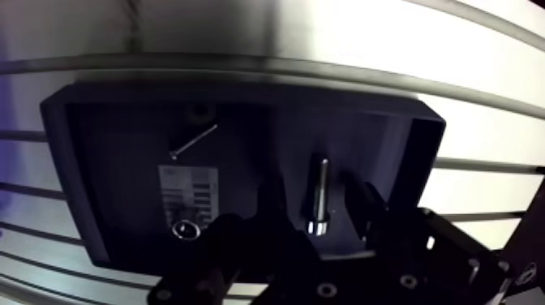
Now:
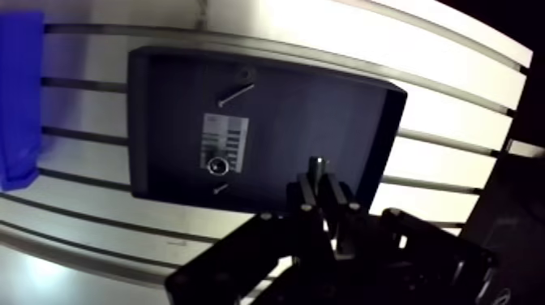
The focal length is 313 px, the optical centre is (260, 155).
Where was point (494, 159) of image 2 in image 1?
[540, 176]
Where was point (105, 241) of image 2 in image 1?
[88, 292]
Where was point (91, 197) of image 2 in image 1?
[61, 252]
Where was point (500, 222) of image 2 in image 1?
hidden
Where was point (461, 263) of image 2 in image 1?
on the gripper
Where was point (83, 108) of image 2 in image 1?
[26, 161]
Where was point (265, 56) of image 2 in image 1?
[231, 78]
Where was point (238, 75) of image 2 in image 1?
[193, 111]
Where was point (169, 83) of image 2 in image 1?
[107, 129]
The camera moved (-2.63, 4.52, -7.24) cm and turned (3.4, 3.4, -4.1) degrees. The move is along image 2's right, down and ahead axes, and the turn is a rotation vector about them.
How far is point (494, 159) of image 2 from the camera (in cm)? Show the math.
In image 1: (540, 176)
Lens distortion: too large to triangulate
Depth by eye ≈ 28.1 cm
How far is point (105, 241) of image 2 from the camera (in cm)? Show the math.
In image 1: (88, 292)
Lens distortion: too large to triangulate
Depth by eye ≈ 31.6 cm
